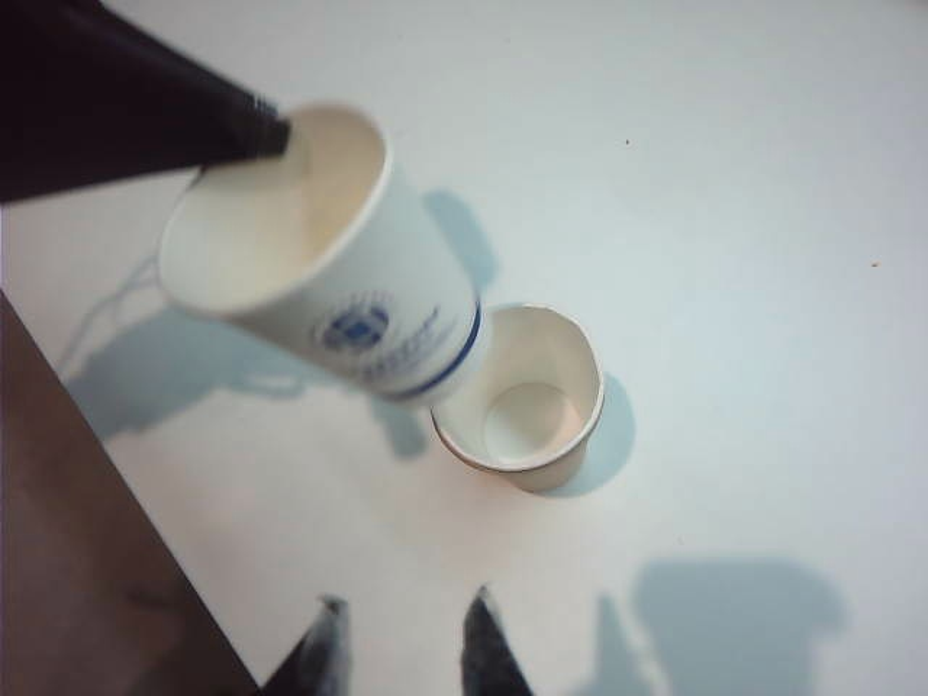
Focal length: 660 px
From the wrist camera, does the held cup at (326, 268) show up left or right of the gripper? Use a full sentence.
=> Relative to my fingers, the held cup at (326, 268) is on my left.
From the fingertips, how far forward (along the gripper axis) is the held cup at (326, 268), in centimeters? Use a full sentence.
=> The remaining forward travel before the fingers are even with the held cup at (326, 268) is 8.1 cm.
